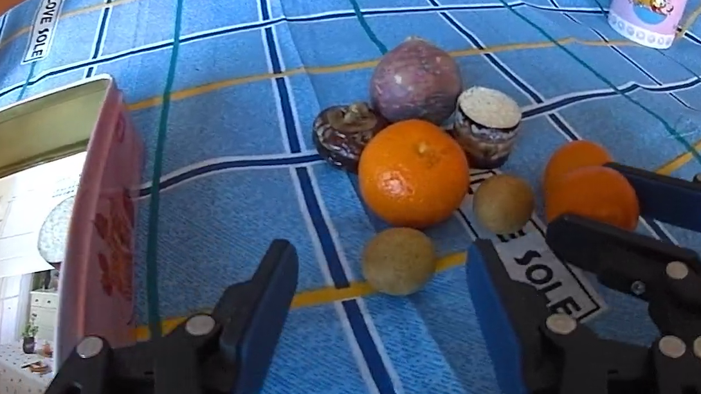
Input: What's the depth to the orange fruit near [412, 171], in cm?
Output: Measured from the camera, the orange fruit near [412, 171] is 15.0cm away.
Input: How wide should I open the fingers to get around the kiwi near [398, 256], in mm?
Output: Measured across, the kiwi near [398, 256] comes to 27mm.
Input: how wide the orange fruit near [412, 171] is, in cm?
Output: The physical width of the orange fruit near [412, 171] comes out to 4.4cm.
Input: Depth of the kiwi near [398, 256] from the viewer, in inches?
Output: The kiwi near [398, 256] lies at roughly 5.3in from the camera.
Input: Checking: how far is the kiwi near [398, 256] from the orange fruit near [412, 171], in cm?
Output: Taking depth into account, the kiwi near [398, 256] and the orange fruit near [412, 171] are 3.3cm apart.
